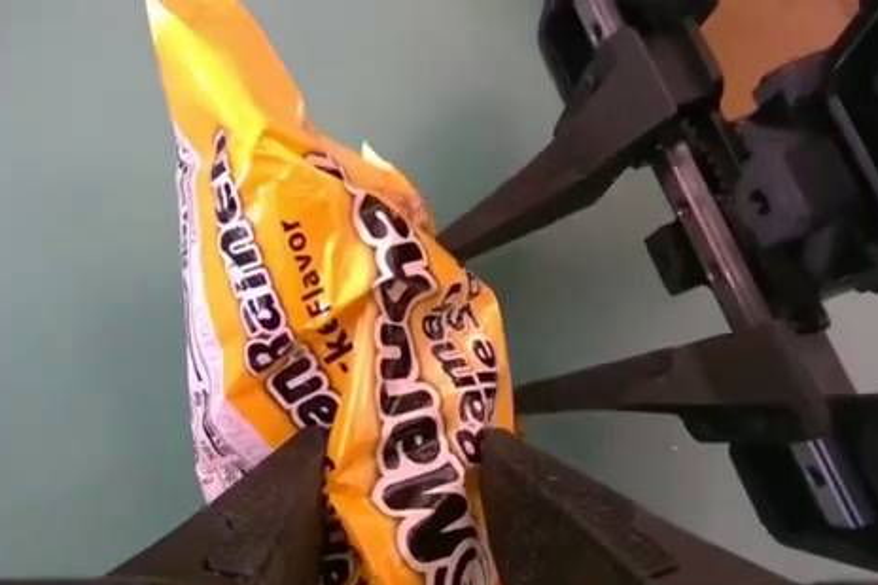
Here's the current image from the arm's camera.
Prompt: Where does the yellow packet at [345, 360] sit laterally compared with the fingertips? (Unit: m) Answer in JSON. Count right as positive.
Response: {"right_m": -0.011}

